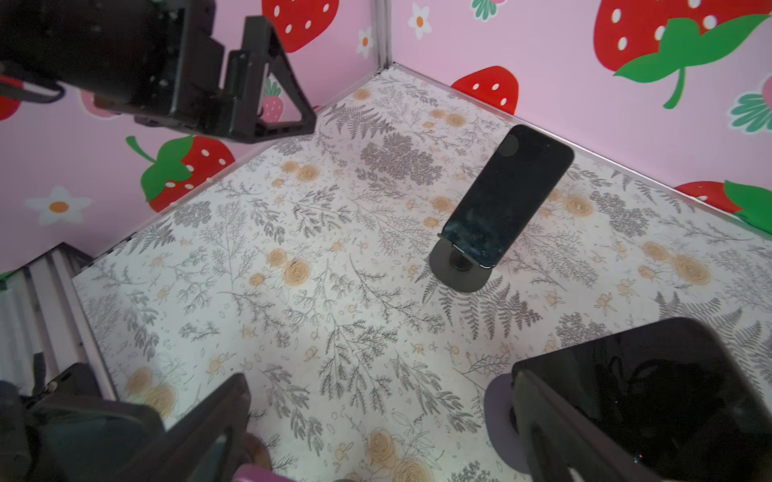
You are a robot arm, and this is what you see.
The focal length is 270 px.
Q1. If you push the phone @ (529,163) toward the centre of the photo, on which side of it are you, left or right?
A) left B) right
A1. B)

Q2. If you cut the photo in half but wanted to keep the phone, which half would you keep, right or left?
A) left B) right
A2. B)

